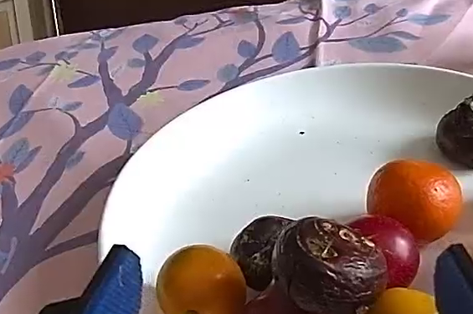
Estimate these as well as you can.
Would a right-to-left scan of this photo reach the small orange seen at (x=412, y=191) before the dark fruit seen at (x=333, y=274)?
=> yes
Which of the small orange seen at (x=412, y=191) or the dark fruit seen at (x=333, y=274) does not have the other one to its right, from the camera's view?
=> the small orange
